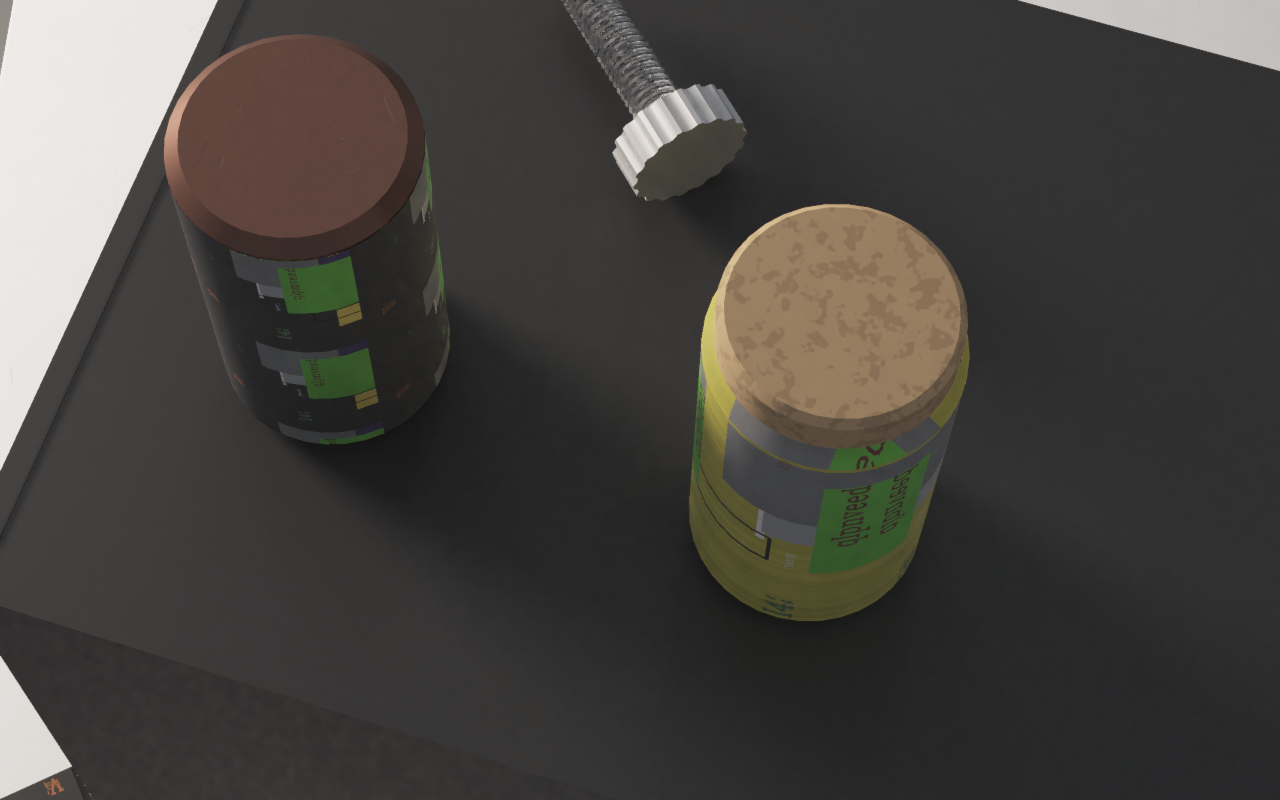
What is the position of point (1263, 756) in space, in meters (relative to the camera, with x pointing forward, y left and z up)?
(0.709, -0.172, -0.098)

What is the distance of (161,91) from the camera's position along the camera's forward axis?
141.0cm

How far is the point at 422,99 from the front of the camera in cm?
79.5

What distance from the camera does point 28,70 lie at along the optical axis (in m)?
1.415

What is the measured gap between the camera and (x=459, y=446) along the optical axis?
74.6 cm

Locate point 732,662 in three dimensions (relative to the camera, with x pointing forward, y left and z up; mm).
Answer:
(719, -26, -73)

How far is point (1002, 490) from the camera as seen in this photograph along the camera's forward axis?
29.20 inches

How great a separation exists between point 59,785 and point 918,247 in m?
0.699

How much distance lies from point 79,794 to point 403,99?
2.078 ft

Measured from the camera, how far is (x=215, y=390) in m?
0.752

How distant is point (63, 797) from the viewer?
1.195m

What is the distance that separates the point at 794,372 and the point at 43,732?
744mm

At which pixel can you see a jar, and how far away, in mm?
(824, 409), 606 mm

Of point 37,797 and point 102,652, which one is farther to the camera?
point 37,797

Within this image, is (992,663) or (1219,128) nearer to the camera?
(992,663)

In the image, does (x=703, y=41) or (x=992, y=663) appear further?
(x=703, y=41)

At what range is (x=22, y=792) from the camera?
3.922 feet

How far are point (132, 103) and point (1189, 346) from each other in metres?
0.794

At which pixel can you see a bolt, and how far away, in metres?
(663, 115), 0.750 metres
